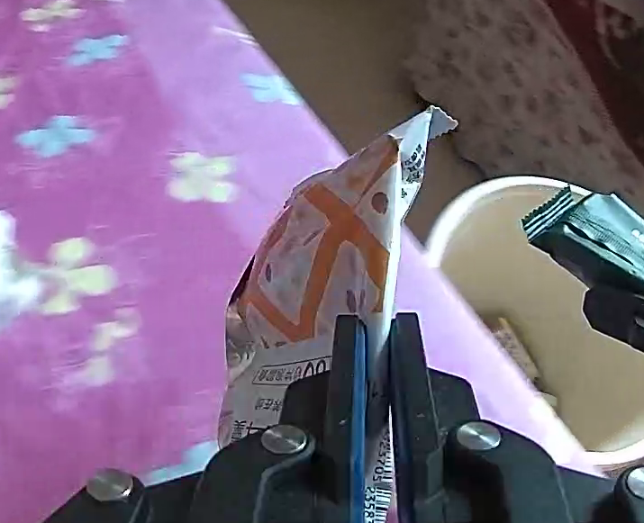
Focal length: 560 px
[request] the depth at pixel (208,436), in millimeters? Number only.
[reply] 218
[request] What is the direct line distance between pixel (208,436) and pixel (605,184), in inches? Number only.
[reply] 26.3
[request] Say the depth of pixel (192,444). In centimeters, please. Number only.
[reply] 21.5
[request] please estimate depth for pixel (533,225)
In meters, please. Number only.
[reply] 0.182
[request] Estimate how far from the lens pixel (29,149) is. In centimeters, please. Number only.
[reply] 28.5
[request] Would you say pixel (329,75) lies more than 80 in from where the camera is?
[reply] no
